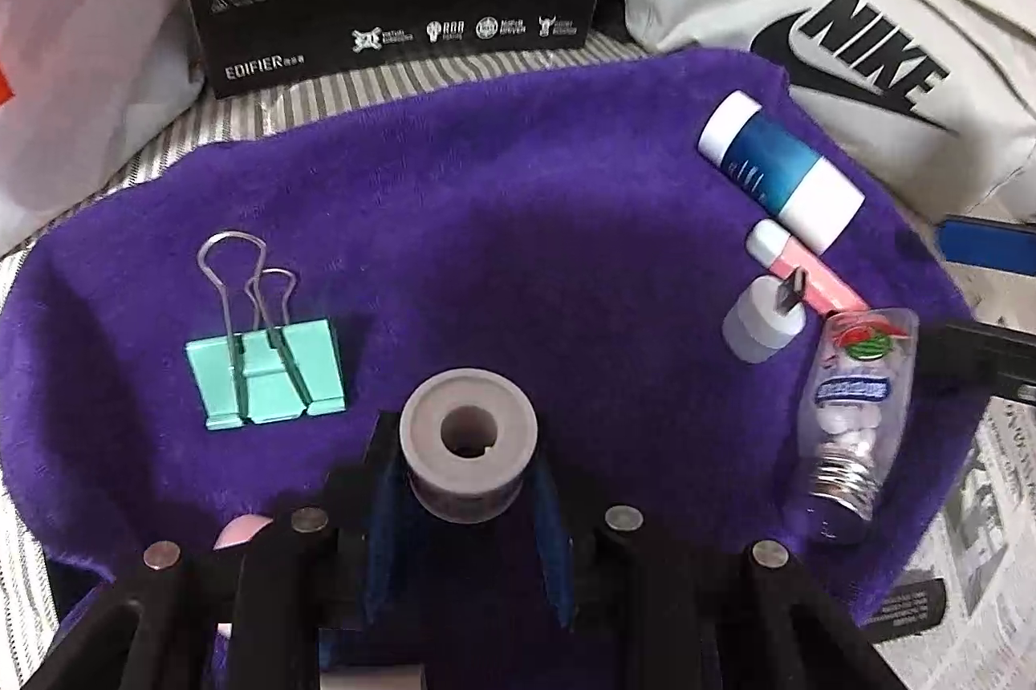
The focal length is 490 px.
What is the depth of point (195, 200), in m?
0.140
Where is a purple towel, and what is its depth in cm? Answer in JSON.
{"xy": [544, 231], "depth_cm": 17.3}
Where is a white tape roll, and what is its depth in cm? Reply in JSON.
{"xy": [469, 426], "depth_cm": 10.6}
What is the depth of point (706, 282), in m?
0.166
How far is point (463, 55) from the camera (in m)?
0.242
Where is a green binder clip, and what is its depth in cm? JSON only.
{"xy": [272, 372], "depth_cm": 12.5}
